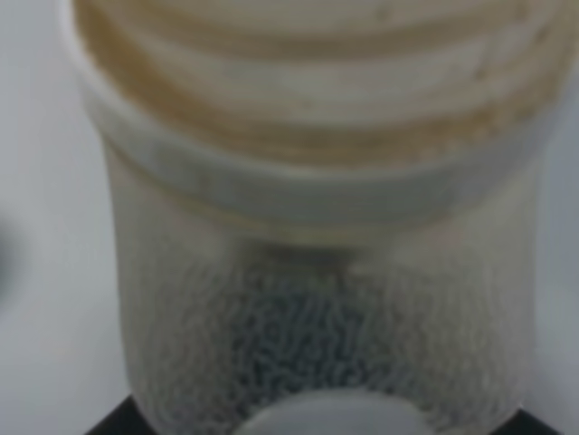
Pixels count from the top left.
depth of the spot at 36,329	275 millimeters
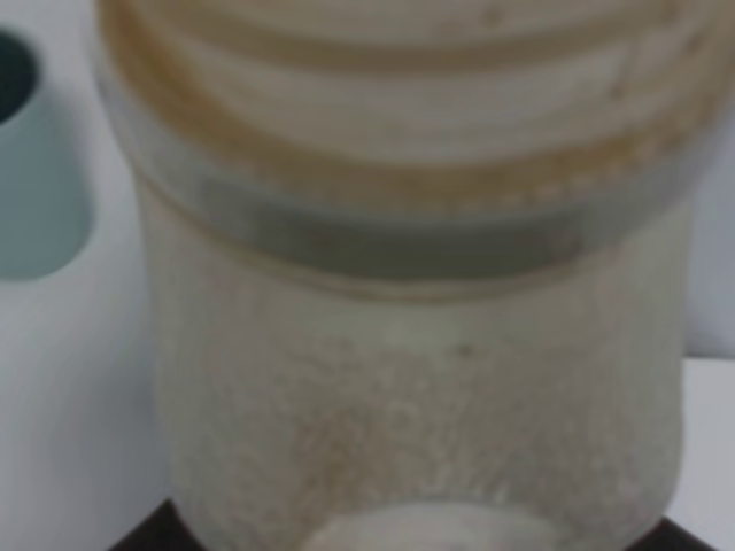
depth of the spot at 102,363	274 millimeters
